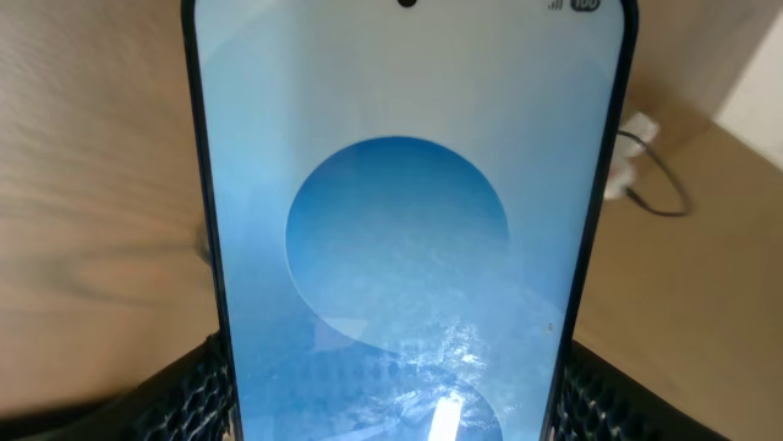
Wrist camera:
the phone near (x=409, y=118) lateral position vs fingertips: 3 mm right
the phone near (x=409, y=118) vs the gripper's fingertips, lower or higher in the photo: higher
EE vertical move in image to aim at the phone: up
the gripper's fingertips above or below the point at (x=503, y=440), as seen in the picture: above
